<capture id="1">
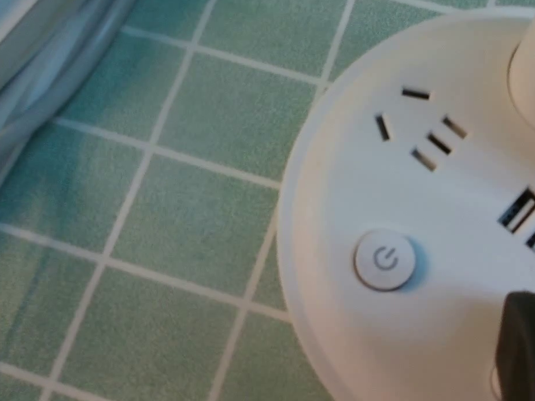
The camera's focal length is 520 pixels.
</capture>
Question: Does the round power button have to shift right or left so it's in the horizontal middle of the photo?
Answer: Left

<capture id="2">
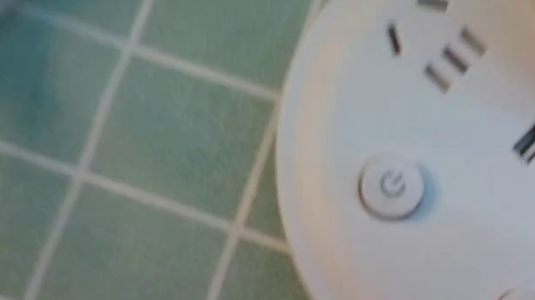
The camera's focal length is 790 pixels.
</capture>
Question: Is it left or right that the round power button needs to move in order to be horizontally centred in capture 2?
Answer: Left

